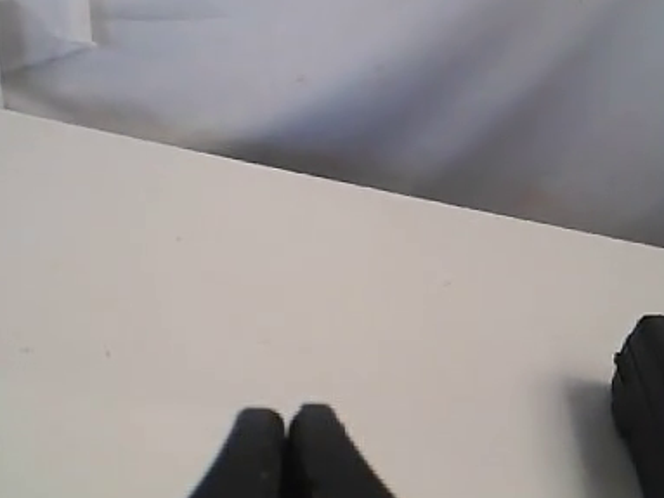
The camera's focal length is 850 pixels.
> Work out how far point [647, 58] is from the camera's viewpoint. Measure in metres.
0.800
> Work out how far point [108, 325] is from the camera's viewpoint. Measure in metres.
0.480
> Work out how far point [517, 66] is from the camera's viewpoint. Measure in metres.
0.810
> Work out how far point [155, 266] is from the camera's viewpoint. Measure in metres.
0.543
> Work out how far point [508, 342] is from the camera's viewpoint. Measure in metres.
0.547
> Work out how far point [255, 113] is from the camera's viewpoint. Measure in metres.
0.849
